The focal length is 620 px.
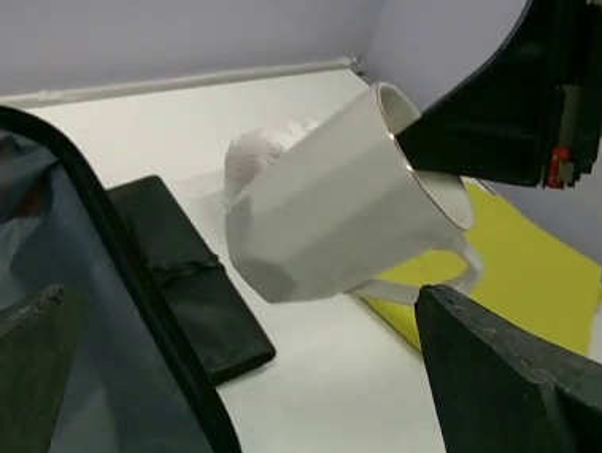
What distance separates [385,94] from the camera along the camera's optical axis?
298 millimetres

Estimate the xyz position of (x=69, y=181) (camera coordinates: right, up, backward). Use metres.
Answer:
(-0.185, 0.035, -0.487)

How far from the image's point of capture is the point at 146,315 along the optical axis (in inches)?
16.21

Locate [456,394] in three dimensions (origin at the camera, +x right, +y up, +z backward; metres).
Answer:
(0.030, -0.033, -0.123)

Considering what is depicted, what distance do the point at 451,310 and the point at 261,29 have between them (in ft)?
2.662

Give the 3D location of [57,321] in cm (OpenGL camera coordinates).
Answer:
(-5.4, -2.1, -13.6)

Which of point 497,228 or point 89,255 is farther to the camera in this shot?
point 497,228

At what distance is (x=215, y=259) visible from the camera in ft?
1.881

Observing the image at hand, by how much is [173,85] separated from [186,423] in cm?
54.0

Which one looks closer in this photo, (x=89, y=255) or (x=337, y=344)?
(x=89, y=255)

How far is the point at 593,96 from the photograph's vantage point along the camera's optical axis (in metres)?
0.274

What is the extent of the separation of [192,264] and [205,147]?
0.739 ft

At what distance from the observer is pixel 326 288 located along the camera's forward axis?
0.297 metres

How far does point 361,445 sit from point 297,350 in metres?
0.100

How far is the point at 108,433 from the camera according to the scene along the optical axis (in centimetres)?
42.1

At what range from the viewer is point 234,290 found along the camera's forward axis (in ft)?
1.839

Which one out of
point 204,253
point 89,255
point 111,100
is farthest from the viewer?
point 111,100

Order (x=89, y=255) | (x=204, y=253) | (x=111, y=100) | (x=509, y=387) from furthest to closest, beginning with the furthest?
1. (x=111, y=100)
2. (x=204, y=253)
3. (x=89, y=255)
4. (x=509, y=387)

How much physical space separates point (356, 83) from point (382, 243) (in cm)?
74.5

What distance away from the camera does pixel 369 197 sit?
26.8cm

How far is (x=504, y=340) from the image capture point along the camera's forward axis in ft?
0.345

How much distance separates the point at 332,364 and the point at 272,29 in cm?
52.4

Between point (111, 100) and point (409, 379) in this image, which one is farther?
point (111, 100)
